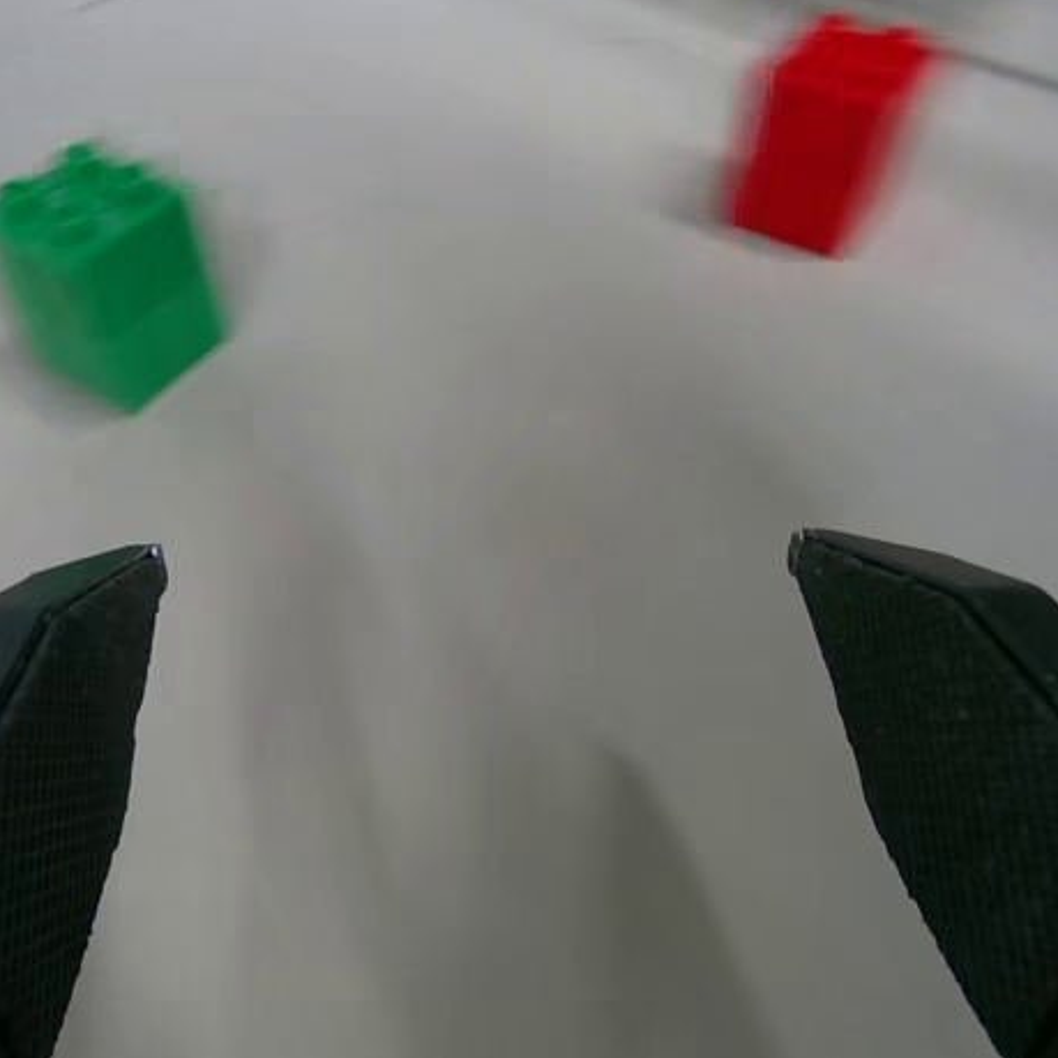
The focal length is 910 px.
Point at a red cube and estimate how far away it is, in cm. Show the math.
Location: (833, 100)
Opposite edges: (752, 97), (888, 154)
Apparent size = √((888 - 752)² + (154 - 97)²) = 147 px
Physical size ≈ 3.1 cm
Depth = focal length × physical size / apparent size = 910 × 3.1 / 147 = 19.2 cm
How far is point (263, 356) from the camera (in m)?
0.203
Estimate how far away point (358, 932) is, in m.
0.118
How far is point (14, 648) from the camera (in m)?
0.070
